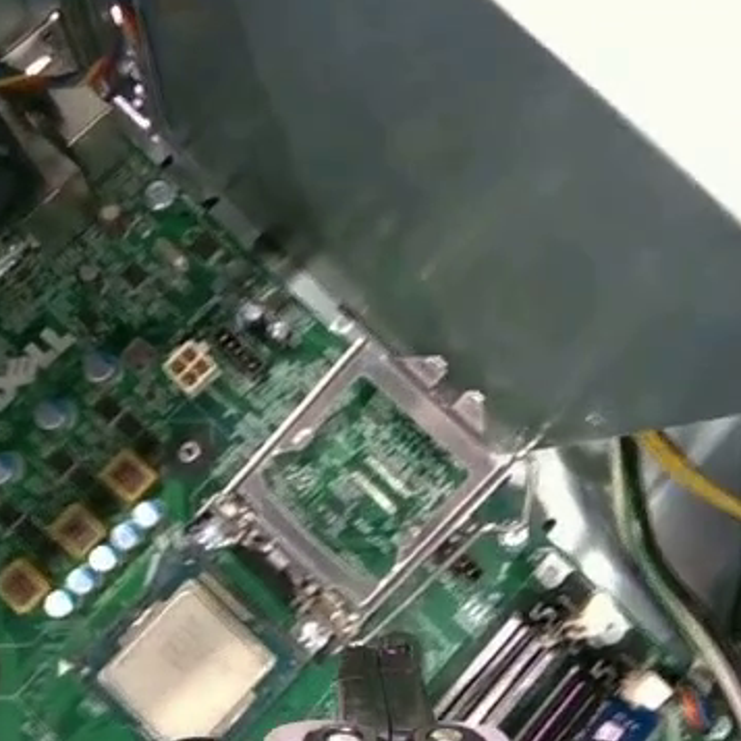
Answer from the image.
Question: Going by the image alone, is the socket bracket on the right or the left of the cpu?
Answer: Right

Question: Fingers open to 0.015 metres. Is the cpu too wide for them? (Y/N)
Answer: Y

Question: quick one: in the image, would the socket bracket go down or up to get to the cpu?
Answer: Down

